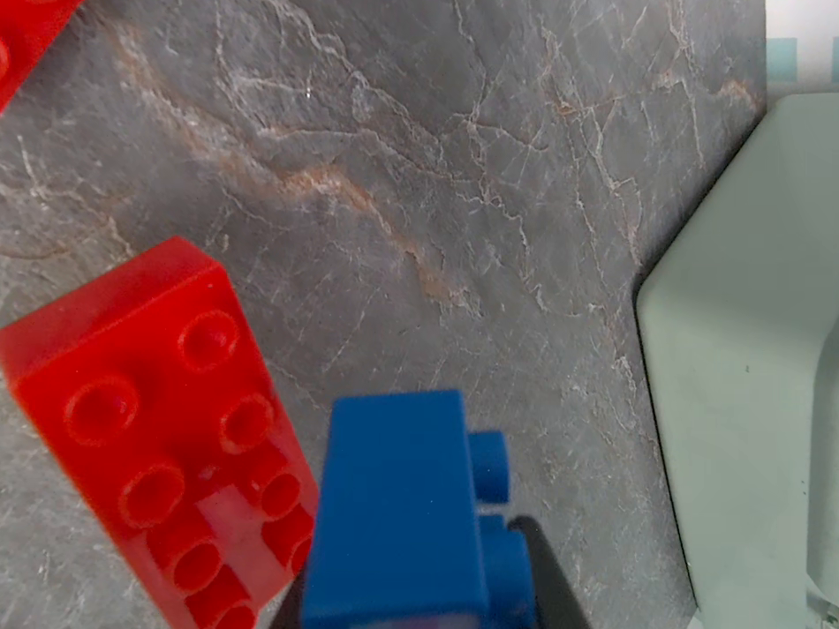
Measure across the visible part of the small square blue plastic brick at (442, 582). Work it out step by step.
Actual span ≈ 2.8 cm
Edge pixels: (304, 592), (530, 577)
Apparent span = √((530 − 304)² + (592 − 577)²) = 226 px
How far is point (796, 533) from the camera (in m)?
0.304
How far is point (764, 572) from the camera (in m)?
0.355
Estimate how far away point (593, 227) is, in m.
0.273
